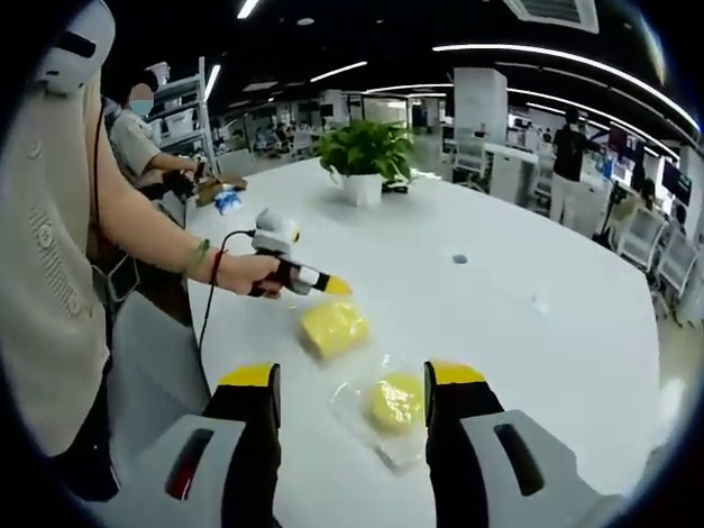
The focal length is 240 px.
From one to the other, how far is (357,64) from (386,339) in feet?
19.323

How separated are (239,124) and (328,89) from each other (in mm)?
2361

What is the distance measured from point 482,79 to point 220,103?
598.8 cm

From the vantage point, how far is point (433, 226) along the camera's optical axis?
71.1 cm

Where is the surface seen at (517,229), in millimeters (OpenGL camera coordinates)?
(568, 116, -668)

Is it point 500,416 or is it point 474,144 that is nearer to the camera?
point 500,416

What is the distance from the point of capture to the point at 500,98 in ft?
10.956

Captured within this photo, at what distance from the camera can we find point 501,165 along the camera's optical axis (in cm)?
240.4

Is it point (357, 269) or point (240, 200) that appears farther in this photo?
point (240, 200)

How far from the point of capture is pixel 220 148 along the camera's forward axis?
4504mm

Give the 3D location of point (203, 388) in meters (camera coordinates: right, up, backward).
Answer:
(-0.264, -0.222, -0.319)

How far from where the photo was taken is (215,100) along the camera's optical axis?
3.952m

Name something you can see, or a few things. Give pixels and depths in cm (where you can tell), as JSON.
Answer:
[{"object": "huge white bench", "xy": [530, 333], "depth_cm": 34.2}, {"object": "air vent", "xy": [549, 7]}, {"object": "potted plant", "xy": [365, 152], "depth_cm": 71.3}]

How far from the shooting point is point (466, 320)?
397 mm

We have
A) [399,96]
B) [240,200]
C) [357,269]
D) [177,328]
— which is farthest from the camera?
[399,96]

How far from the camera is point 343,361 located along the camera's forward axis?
357 mm

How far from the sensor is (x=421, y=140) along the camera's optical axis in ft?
15.457

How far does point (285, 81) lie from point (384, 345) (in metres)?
6.305
